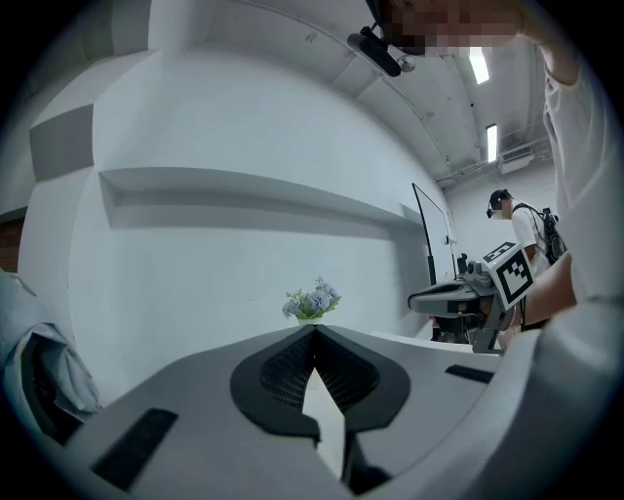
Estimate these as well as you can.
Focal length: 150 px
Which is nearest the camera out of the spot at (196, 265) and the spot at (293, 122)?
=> the spot at (196, 265)
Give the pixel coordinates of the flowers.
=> (312, 302)
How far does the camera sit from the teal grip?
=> not in this picture
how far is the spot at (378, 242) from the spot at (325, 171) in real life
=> 0.710 m
